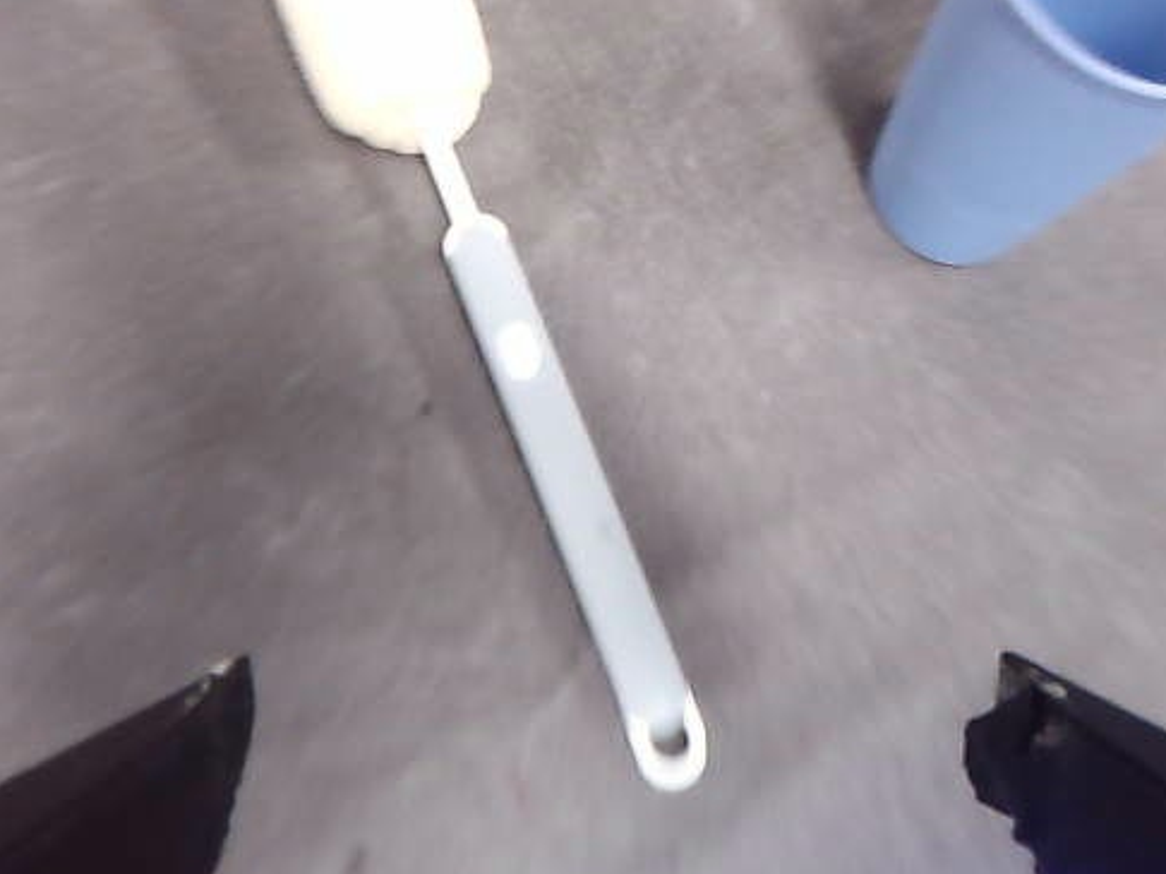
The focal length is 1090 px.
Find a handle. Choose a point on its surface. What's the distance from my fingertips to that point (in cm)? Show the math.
Where the fingertips would meet: pixel (633, 736), depth: about 12.3 cm
Handle: pixel (663, 719), depth: about 29.6 cm
Ahead = object depth - fingertip depth = 29.6 - 12.3 = 17.3 cm
Right of the fingertips: about 0.9 cm
Down from the fingertips: about 3.7 cm
Straight-line distance = sqrt(ahead^2 + right^2 + down^2) = sqrt(17.3^2 + 0.9^2 + 3.7^2) = 17.7 cm
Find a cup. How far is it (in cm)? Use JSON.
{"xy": [1100, 18], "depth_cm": 31.4}
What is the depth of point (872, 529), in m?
0.328
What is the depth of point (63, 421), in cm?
29.5
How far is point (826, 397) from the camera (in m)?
0.340
